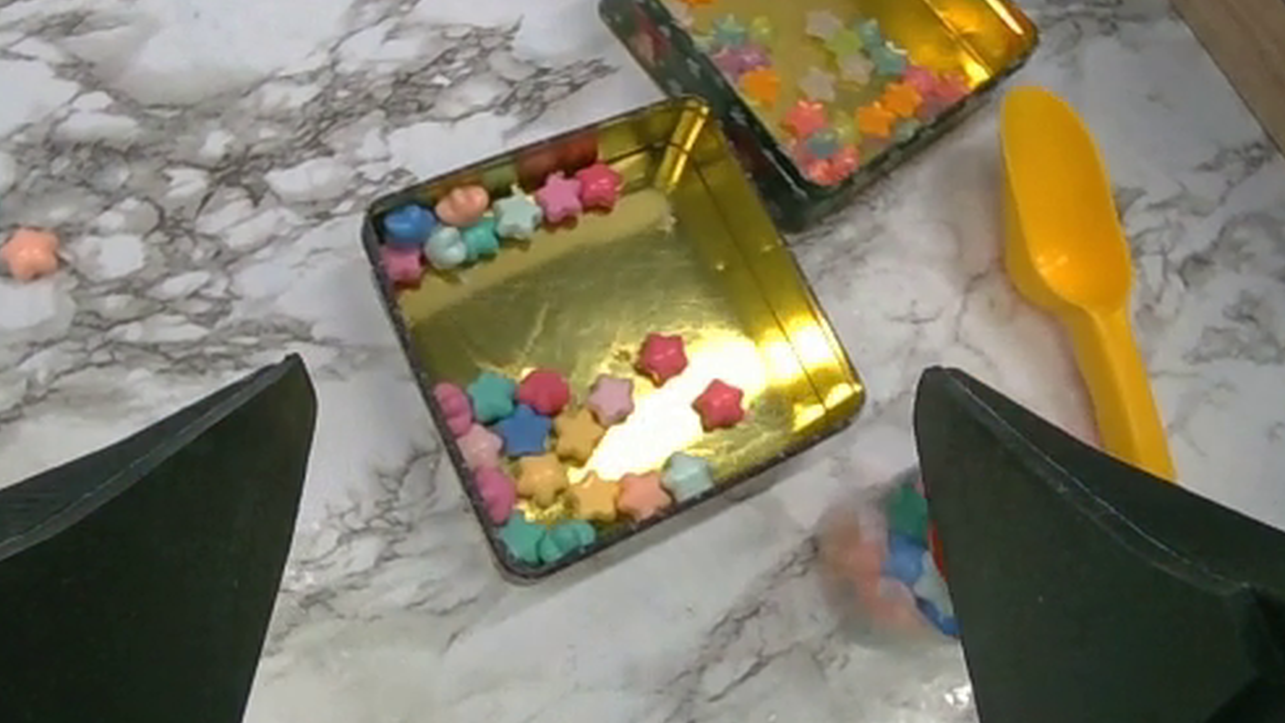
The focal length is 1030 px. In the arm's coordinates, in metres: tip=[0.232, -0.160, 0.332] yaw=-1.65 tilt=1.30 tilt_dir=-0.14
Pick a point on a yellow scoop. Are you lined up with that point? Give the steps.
Yellow scoop: pixel (1064, 246)
Spot straight below the gripper: (502, 608)
Error right in the image ≈ 0.264 m
Error up in the image ≈ 0.169 m
Image right, in the arm's axes = (cos(yaw), sin(yaw)) = (cos(-1.65), sin(-1.65)) = (-0.079, -0.997)
Image up, in the arm's axes = (-sin(yaw), cos(yaw)) = (0.997, -0.079)
Move = error right × image right + error up × image up = 0.264 × (-0.079, -0.997) + 0.169 × (0.997, -0.079) = (0.148, -0.277) m
Target = tip + move = (0.232, -0.160) + (0.148, -0.277) = (0.380, -0.437) m
Distance to move = √(0.148² + (-0.277)²) = 0.314 m
Lined up (within 0.02 m)? 0.314 ≥ 0.02, so no
